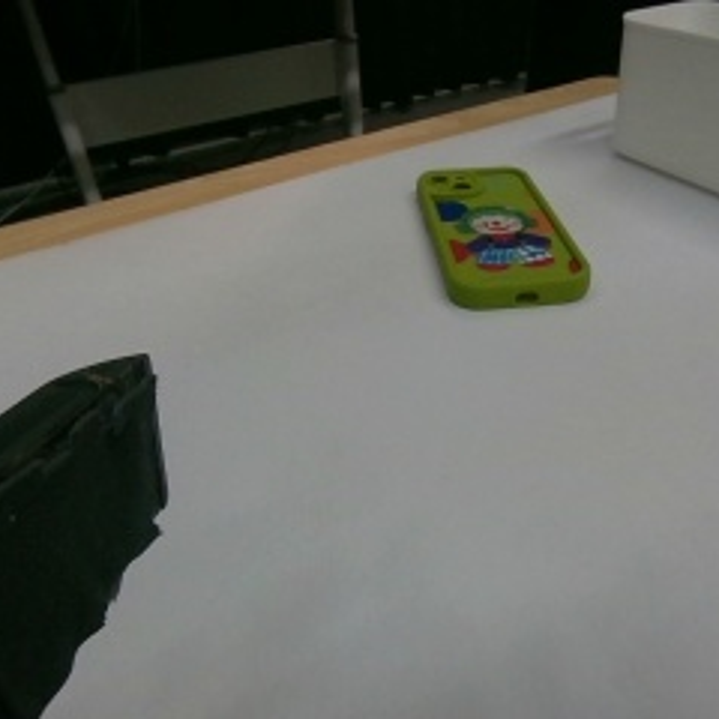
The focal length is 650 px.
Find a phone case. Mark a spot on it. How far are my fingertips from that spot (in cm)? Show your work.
Where the fingertips would meet: pixel (477, 403), depth ≈ 11.4 cm
Phone case: pixel (513, 262), depth ≈ 34.8 cm
Forward = object depth − fingertip depth = 34.8 − 11.4 = 23.4 cm
Right of the fingertips ≈ 3.9 cm
Down from the fingertips ≈ -6.0 cm
Distance = √(forward² + right² + down²) = √(23.4² + 3.9² + (-6.0)²) = 24.5 cm
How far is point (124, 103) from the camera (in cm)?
157.3
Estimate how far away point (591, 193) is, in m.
0.44
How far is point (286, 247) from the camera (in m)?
0.39
